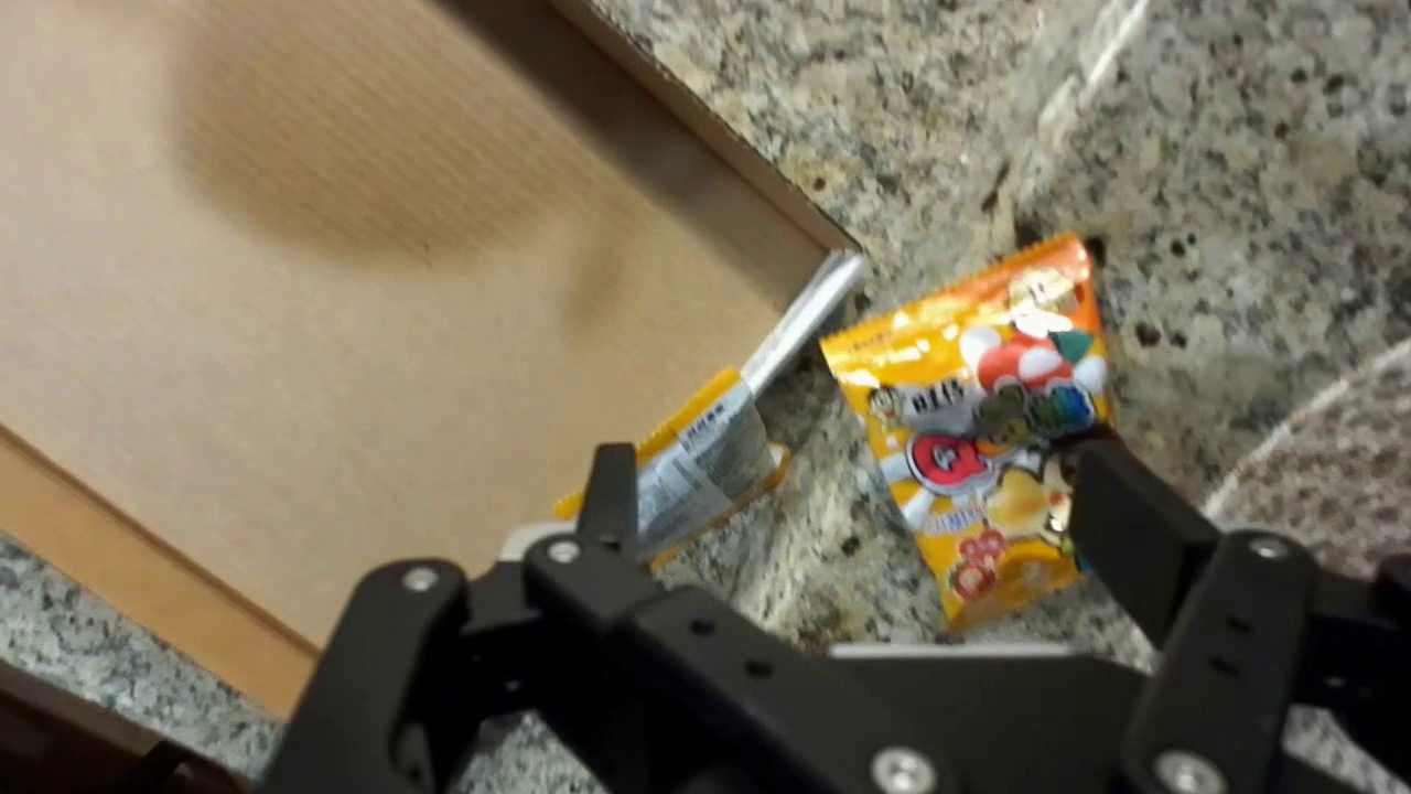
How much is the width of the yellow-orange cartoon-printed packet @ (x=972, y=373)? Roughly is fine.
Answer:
0.07 m
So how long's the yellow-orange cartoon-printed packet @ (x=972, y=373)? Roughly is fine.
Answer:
0.11 m
